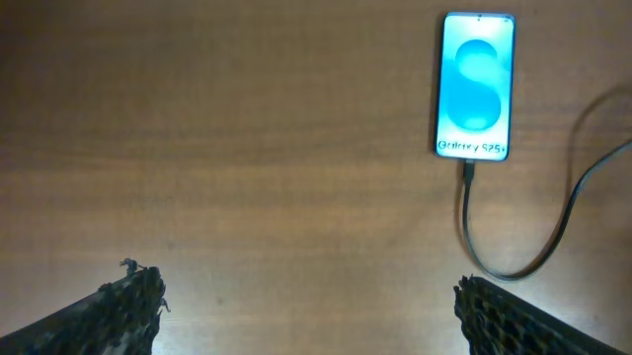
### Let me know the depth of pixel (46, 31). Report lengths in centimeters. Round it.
Approx. 38 cm.

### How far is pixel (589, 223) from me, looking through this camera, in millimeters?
Approx. 331 mm.

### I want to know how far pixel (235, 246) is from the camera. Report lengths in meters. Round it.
Approx. 0.35 m.

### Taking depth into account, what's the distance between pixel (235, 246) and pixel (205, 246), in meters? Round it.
Approx. 0.03 m.

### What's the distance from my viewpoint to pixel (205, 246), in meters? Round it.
Approx. 0.35 m.

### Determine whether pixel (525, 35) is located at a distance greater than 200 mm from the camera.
Yes.

